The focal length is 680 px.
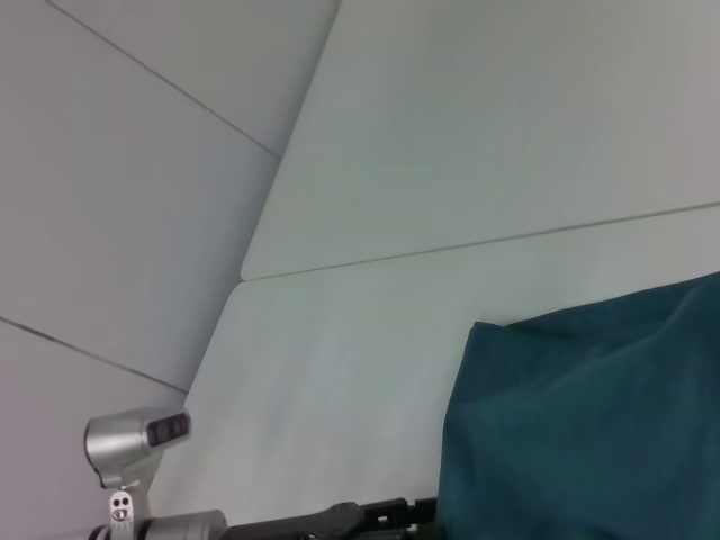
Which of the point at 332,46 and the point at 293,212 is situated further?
the point at 332,46

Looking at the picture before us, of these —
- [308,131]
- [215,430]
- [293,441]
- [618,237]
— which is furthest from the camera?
[308,131]

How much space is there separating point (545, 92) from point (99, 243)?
590 mm

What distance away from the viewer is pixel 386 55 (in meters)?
0.931

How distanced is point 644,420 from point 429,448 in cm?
17.9

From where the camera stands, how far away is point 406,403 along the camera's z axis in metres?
0.587

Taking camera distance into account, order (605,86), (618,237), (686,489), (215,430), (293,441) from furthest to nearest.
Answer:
(215,430), (293,441), (605,86), (618,237), (686,489)

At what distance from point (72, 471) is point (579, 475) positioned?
0.684 meters

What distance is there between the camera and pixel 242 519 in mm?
697

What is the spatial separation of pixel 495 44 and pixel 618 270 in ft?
1.163

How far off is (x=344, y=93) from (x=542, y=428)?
0.643 metres

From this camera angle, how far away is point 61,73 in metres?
0.869

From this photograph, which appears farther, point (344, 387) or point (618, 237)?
point (344, 387)

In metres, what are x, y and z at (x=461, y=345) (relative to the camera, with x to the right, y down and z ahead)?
(0.079, 0.061, 0.568)

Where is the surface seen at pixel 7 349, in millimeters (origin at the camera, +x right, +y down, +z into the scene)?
(-434, 92, 830)

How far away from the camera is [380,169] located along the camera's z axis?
805mm

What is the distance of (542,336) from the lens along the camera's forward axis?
506 millimetres

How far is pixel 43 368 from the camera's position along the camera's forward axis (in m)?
0.855

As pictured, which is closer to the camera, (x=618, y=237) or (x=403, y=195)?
(x=618, y=237)

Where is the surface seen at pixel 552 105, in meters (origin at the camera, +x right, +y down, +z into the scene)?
(0.168, -0.152, 0.621)

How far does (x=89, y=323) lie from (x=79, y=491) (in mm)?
214

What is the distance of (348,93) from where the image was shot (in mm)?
969

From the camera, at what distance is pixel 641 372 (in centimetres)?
43.4
